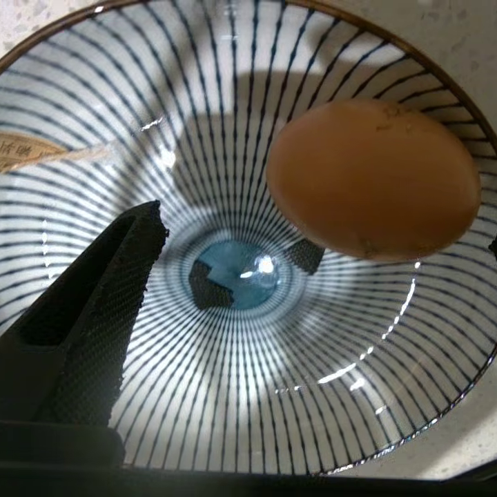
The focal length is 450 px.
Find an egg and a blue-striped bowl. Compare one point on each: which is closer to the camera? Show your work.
Egg: at (375, 185), depth ≈ 11.0 cm
Blue-striped bowl: at (289, 385), depth ≈ 18.3 cm
Comparison: 11.0 < 18.3
Closer to the camera: egg
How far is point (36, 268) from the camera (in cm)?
14.3
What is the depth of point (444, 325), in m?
0.165
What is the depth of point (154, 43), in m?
0.115
